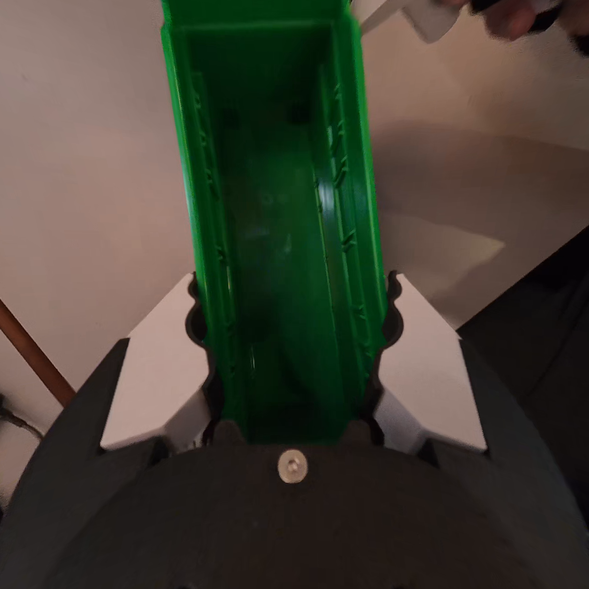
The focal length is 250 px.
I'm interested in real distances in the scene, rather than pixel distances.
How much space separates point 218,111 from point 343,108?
4.07 inches

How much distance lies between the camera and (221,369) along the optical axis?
0.129 m

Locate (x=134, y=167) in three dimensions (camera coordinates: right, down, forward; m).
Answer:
(-0.164, -0.130, 0.254)

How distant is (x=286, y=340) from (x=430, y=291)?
0.169 metres

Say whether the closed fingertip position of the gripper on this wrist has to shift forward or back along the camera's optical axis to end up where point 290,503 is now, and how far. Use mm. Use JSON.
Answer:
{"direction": "back", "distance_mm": 107}

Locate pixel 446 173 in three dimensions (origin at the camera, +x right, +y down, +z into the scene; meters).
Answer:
(0.162, -0.129, 0.264)

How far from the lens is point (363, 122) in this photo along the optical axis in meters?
0.132

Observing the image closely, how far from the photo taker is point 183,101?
0.420 feet

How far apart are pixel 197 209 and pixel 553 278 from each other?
364 mm

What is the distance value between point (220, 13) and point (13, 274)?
0.978 ft

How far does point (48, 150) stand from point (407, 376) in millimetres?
375

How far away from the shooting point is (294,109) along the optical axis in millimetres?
204

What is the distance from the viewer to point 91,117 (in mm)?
252

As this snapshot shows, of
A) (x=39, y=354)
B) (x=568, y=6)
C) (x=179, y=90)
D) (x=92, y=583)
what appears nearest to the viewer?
(x=92, y=583)

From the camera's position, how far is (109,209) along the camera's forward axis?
0.827ft

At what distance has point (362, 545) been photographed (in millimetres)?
40

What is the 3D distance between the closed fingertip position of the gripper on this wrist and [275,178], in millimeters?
96

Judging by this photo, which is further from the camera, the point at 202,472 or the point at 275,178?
the point at 275,178

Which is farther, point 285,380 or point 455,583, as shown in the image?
point 285,380

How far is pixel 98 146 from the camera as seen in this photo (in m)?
0.252

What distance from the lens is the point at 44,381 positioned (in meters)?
0.247

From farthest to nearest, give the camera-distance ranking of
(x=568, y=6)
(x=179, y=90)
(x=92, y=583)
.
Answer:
(x=568, y=6) > (x=179, y=90) > (x=92, y=583)

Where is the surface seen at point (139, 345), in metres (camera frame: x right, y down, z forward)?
(-0.052, 0.017, 0.082)

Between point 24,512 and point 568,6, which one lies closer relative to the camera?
point 24,512

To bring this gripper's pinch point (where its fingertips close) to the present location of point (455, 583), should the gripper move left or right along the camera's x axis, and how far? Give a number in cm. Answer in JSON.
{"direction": "right", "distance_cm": 2.4}

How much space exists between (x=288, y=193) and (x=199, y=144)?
80 mm

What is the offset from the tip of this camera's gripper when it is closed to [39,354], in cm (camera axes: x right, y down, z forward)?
(-25.6, 7.5, 9.7)
